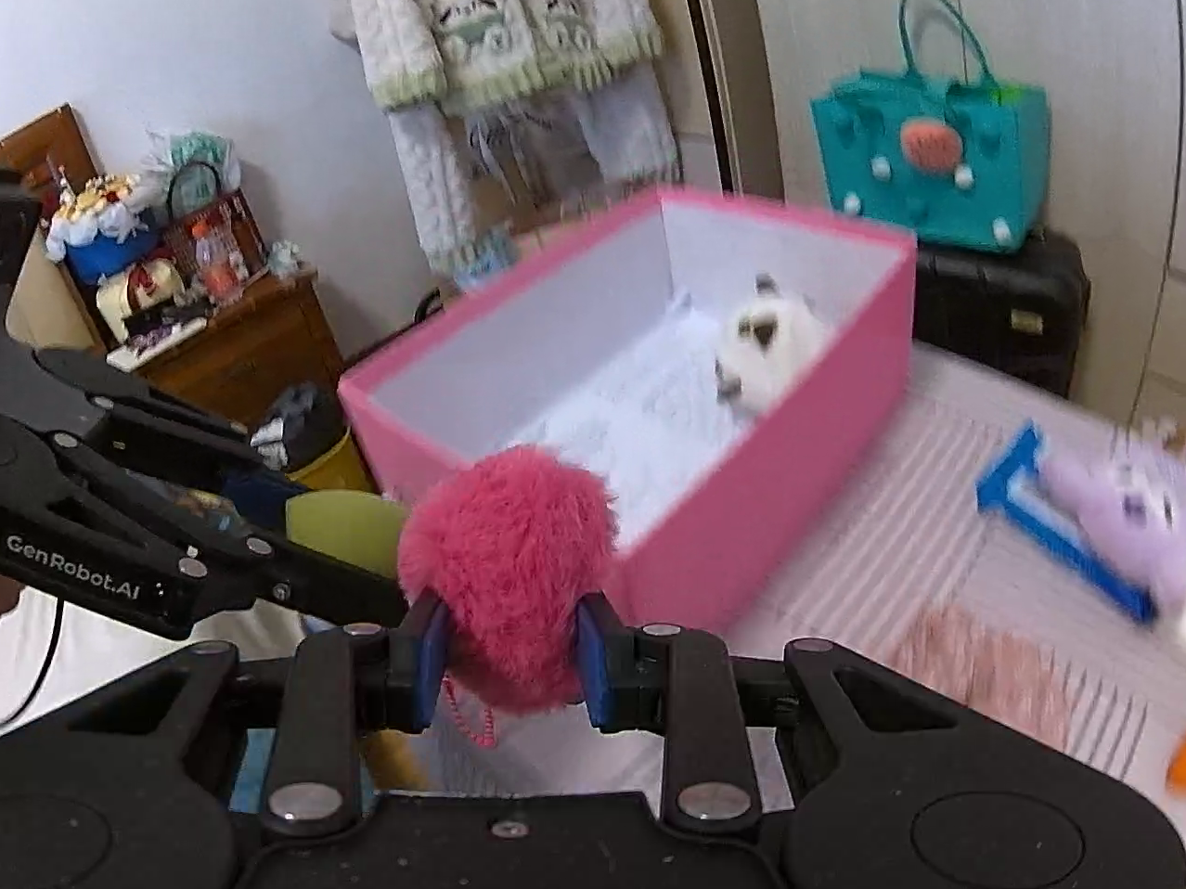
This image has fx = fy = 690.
The camera sees the light pink pompom at x=517, y=533 at a depth of 5 inches.
